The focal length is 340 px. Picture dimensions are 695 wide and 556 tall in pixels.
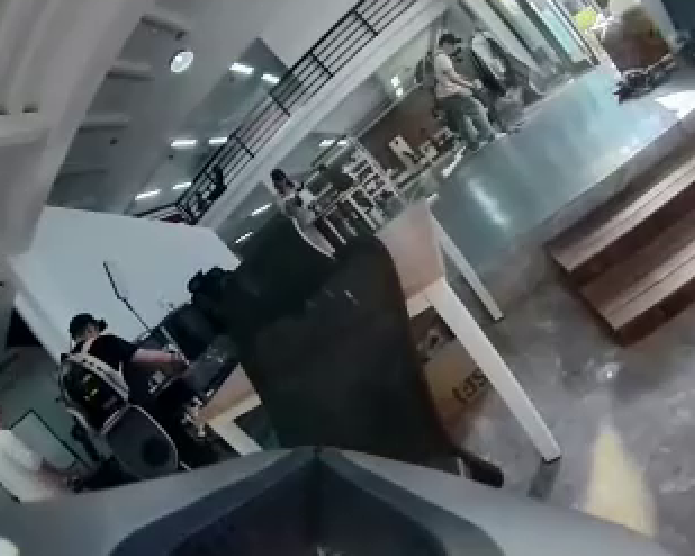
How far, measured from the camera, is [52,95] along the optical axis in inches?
66.43

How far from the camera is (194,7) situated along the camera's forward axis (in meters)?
5.88

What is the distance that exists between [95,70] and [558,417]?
10.096 ft

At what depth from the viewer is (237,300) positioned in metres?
0.86

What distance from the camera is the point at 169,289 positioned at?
4.58m

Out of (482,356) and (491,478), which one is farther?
(482,356)

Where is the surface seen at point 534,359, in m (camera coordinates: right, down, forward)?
(0.827, 0.354, 1.388)

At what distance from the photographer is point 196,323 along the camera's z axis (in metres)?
4.07

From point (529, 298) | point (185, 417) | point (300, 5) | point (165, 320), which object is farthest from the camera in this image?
point (300, 5)

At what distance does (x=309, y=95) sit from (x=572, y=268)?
289.38 inches

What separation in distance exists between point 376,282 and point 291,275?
20.5 cm

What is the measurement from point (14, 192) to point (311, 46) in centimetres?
674.5

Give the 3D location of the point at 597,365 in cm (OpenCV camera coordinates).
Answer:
(94.2, 32.4, 110.9)

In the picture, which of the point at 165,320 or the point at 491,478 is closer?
the point at 491,478

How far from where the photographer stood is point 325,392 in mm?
751

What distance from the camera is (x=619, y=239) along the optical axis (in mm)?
1260

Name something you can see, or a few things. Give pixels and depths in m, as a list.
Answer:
- white-legged table (491, 368): 0.877 m
- railed staircase (336, 30): 6.483 m

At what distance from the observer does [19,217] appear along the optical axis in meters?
2.25
